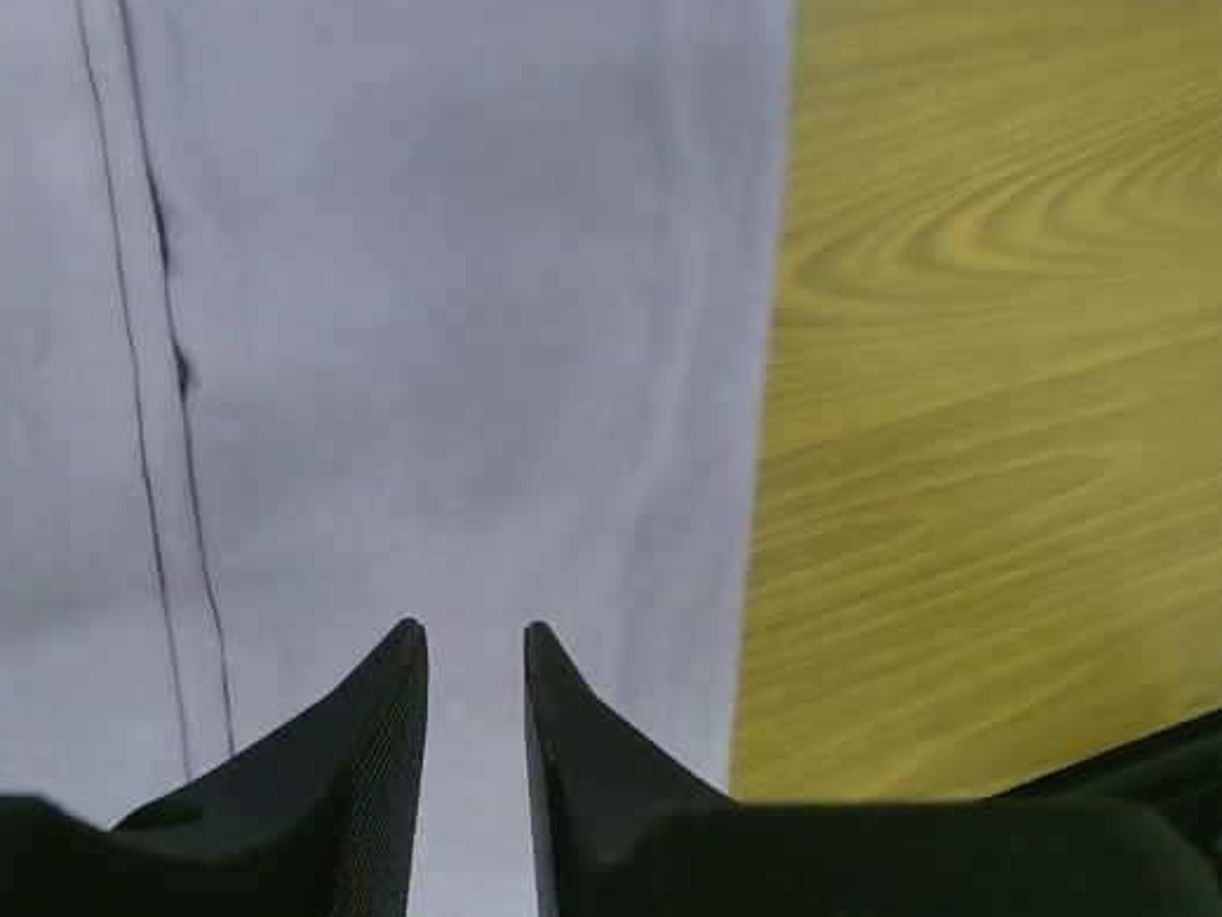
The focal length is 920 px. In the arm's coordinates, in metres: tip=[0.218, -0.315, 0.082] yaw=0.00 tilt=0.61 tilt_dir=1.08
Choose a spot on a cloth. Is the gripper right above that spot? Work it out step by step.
Cloth: pixel (459, 191)
Where the gripper would land: (391, 516)
Offset right in the picture ≈ 0.016 m
Offset up in the picture ≈ 0.068 m
Picture right, in the arm's axes = (cos(yaw), sin(yaw)) = (cos(0.00), sin(0.00)) = (1.000, 0.000)
Picture up, in the arm's axes = (-sin(yaw), cos(yaw)) = (0.000, 1.000)
Move = offset right * picture right + offset up * picture up = 0.016 * (1.000, 0.000) + 0.068 * (0.000, 1.000) = (0.016, 0.068) m
Target = tip + move = (0.218, -0.315) + (0.016, 0.068) = (0.234, -0.247) m
Distance to move = sqrt(0.016^2 + 0.068^2) = 0.070 m
Lined up (within 0.02 m)? 0.070 >= 0.02, so no
